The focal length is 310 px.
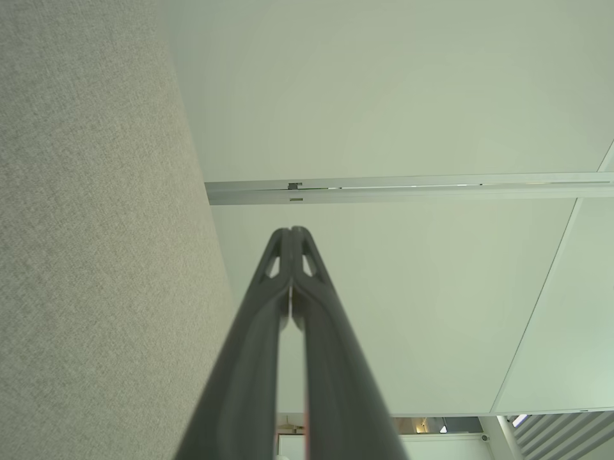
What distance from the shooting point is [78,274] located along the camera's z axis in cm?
18.4

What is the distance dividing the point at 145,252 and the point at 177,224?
72 mm

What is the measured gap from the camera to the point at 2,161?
133mm

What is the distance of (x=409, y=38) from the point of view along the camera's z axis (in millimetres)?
581

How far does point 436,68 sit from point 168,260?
1.966 ft

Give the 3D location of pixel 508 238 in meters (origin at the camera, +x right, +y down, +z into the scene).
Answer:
(0.491, 0.021, 0.798)

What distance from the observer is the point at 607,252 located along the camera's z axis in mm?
811

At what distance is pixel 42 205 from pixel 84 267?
1.94 inches

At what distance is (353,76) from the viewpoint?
62.3 cm

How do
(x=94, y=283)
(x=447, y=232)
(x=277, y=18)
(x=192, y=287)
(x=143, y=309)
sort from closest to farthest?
(x=94, y=283)
(x=143, y=309)
(x=192, y=287)
(x=277, y=18)
(x=447, y=232)

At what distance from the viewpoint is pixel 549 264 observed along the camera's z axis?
32.93 inches

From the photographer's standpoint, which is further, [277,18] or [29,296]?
[277,18]

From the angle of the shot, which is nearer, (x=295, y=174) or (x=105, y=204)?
(x=105, y=204)

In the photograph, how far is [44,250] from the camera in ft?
0.517

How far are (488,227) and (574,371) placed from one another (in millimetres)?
656

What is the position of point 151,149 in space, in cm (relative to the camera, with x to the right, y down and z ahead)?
(-14.4, -7.5, 27.6)

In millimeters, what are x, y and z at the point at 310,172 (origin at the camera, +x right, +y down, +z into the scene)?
(9, -138, 752)

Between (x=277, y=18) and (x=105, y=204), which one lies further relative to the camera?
(x=277, y=18)

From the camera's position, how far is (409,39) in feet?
1.911

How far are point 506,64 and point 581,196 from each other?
0.353m

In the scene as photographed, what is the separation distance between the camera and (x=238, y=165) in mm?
747

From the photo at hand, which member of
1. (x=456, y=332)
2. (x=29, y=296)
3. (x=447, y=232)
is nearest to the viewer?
(x=29, y=296)

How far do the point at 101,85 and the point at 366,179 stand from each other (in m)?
0.605
